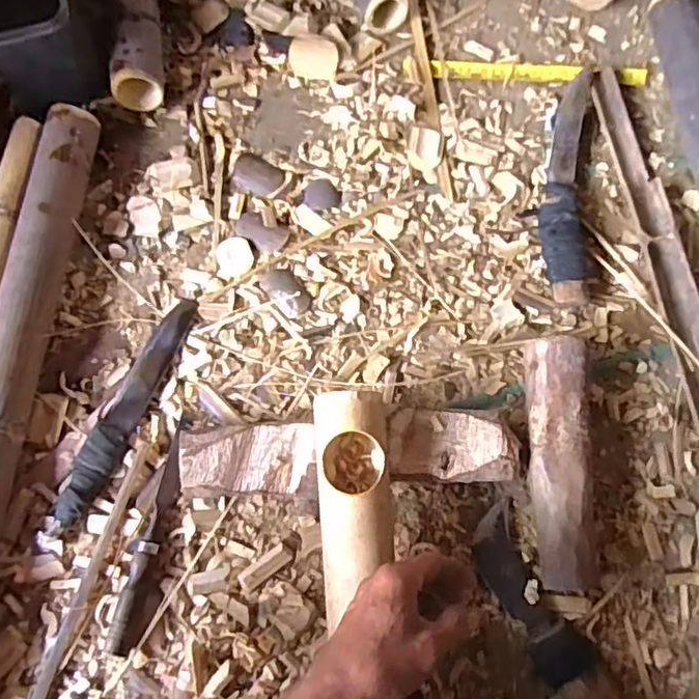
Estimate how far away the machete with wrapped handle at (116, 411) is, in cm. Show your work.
Edges: (184, 300), (56, 538)
Physical size ~ 27.9 cm
Size in pixels = sqrt((184 - 56)**2 + (538 - 300)**2) = 270 px
Focal length ~ 610 px
Distance = focal length * physical size / size in pixels = 610 * 27.9 / 270 = 63.0 cm
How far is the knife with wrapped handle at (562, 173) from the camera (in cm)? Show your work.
Edges: (581, 70), (575, 304)
Physical size ~ 26.9 cm
Size in pixels = sqrt((581 - 575)**2 + (304 - 70)**2) = 234 px
Distance = focal length * physical size / size in pixels = 610 * 26.9 / 234 = 70.1 cm
